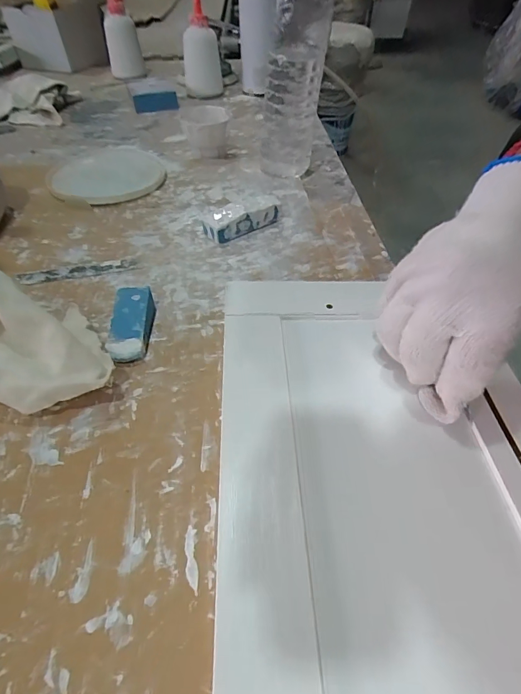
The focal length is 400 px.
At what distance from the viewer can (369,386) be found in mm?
242

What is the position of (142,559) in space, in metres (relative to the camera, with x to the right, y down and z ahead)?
(-0.053, 0.096, 0.182)

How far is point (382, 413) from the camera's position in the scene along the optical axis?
8.96 inches

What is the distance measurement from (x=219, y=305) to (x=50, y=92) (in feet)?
1.87

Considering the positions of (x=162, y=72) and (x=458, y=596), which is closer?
(x=458, y=596)

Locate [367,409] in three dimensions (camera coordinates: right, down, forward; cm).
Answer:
(6.1, 3.6, 23.0)

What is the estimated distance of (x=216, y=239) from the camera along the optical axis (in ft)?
1.17

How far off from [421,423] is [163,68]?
97.6cm

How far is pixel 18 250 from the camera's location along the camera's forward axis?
0.35 meters

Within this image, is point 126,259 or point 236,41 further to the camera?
point 236,41

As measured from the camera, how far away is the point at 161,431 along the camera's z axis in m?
0.23

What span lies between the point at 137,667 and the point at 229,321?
184mm

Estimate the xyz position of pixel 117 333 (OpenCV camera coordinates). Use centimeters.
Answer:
(-9.6, -0.9, 26.9)

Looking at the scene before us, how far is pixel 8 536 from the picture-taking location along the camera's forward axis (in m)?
0.19

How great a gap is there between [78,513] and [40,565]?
0.03 m

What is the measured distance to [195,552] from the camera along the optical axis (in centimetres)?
18.4

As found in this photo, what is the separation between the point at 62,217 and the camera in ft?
1.29

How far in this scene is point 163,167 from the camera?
1.533ft

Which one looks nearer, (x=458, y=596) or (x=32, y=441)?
(x=458, y=596)

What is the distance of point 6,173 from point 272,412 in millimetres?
453

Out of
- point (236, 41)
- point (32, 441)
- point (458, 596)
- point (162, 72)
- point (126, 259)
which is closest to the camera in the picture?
point (458, 596)

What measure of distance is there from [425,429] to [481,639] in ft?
0.31

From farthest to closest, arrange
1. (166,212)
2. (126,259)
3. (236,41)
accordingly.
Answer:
(236,41) > (166,212) > (126,259)
